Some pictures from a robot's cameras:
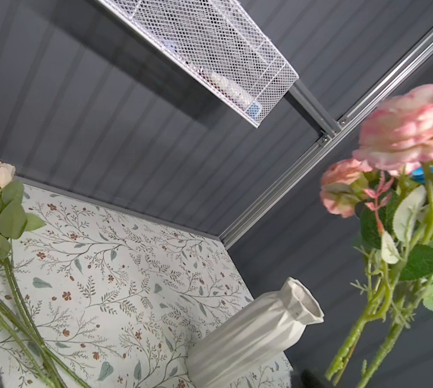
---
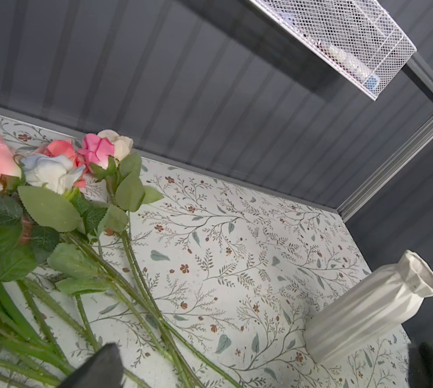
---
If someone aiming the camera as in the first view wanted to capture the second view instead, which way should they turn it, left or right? left
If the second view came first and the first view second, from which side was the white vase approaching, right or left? right
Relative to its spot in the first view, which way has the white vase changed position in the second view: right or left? right
